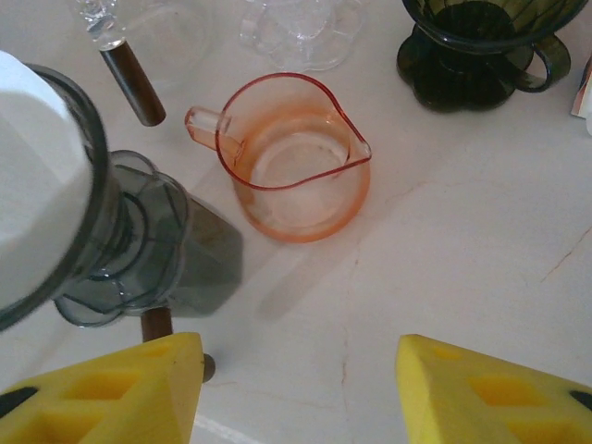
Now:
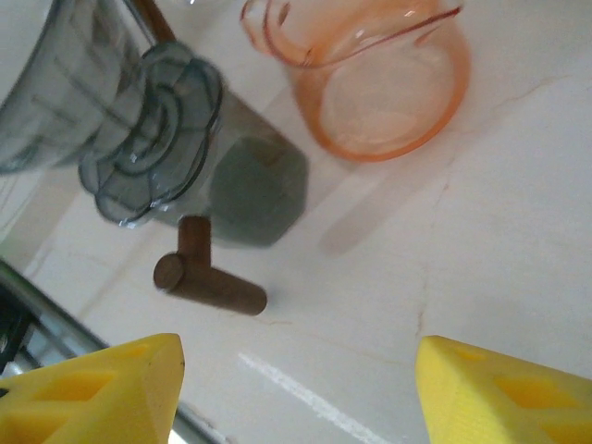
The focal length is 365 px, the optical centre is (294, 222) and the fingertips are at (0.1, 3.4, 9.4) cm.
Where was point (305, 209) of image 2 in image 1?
[242, 280]
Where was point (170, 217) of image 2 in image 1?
[137, 313]
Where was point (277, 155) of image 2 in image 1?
[216, 234]
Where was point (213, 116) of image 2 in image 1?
[182, 230]
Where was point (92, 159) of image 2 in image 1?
[72, 282]
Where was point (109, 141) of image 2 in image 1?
[90, 264]
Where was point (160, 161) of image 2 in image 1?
[128, 267]
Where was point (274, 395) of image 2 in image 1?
out of view
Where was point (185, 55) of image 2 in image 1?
[146, 167]
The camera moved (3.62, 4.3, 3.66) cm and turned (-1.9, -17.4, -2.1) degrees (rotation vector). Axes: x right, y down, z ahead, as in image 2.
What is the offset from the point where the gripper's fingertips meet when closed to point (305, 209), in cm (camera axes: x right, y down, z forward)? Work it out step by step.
Match in image 1: (242, 280)
Lens distortion: small
Without the rotation = (242, 280) rotated by (1.9, 17.4, 2.1) degrees = (352, 268)
Parallax in y = 268 - 209 = 59 px
Pixels from centre = 268 - 222 = 46 px
Depth = (focal length · move down - pixels from centre · move ahead) / parallax = (365 · 4.3 - 46 · 3.66) / 59 = (1569.5 - 168.36) / 59 = 1401.14 / 59 = 23.7 cm
Right of the camera = (x - centre x) · depth / focal length = (305 - 294) · 23.7 / 365 = 0.7 cm
Down from the camera = (y - centre y) · depth / focal length = (209 - 222) · 23.7 / 365 = -0.8 cm
Offset = (right, down, depth) - fingertips = (0.7, -0.8, 23.7) - (0.1, 3.4, 9.4) = (0.6, -4.2, 14.3) cm
Between the fingers? no
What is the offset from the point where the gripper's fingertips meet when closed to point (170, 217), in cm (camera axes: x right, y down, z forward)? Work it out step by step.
Match in image 1: (137, 313)
Lens distortion: small
Without the rotation = (137, 313) rotated by (1.9, 17.4, 2.1) degrees = (254, 290)
Parallax in x = 254 - 170 = 84 px
Pixels from centre = 254 - 294 = -40 px
Depth = (focal length · move right - pixels from centre · move ahead) / parallax = (365 · 3.62 - (-40) · 3.66) / 84 = (1321.3 - (-146.4)) / 84 = 1467.7 / 84 = 17.5 cm
Right of the camera = (x - centre x) · depth / focal length = (170 - 294) · 17.5 / 365 = -5.9 cm
Down from the camera = (y - centre y) · depth / focal length = (217 - 222) · 17.5 / 365 = -0.2 cm
Offset = (right, down, depth) - fingertips = (-5.9, -0.2, 17.5) - (0.1, 3.4, 9.4) = (-6.0, -3.6, 8.1) cm
Between the fingers? no
